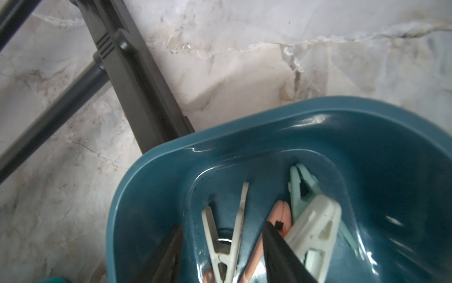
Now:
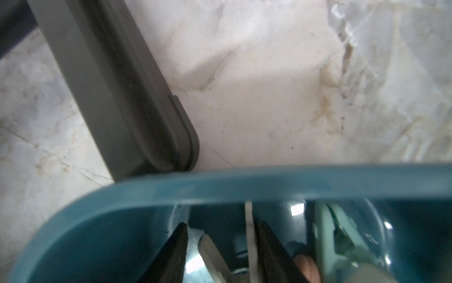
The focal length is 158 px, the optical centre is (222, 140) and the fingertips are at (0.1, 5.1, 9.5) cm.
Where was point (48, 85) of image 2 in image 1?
[107, 115]
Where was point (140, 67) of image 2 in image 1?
[163, 100]
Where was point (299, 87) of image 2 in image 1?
[266, 102]
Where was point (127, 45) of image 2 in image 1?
[156, 88]
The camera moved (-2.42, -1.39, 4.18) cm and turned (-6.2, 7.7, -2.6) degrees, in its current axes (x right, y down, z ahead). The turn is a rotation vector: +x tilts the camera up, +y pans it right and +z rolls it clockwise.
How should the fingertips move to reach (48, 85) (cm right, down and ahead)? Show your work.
In image 1: (107, 115)
Lens distortion: small
With the camera's turn undone = (107, 115) rotated by (6.2, -7.7, 2.6) degrees = (69, 86)
Parallax in x = 69 - 48 = 21 px
Pixels from centre = 69 - 222 = -153 px
Depth = (focal length * move right - pixels from centre * move ahead) / parallax = (158 * (-2.42) - (-153) * 4.18) / 21 = (-382.36 - (-639.54)) / 21 = 257.18 / 21 = 12.2 cm
Right of the camera ~ -13.5 cm
Down from the camera ~ -4.0 cm
Offset = (right, down, depth) - fingertips = (-13.5, -4.0, 12.2) - (0.1, 5.1, 9.5) = (-13.6, -9.1, 2.7) cm
If I closed now, would that point be between the fingertips? no
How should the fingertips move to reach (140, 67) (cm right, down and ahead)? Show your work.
In image 1: (163, 100)
Lens distortion: small
With the camera's turn undone = (163, 100) rotated by (6.2, -7.7, 2.6) degrees = (137, 75)
Parallax in y = 75 - 67 = 8 px, too small to triangulate
Depth by eye ~ 7.9 cm
Right of the camera ~ -4.1 cm
Down from the camera ~ -3.4 cm
Offset = (right, down, depth) - fingertips = (-4.1, -3.4, 7.9) - (0.1, 5.1, 9.5) = (-4.2, -8.5, -1.6) cm
If I closed now, would that point be between the fingertips? no
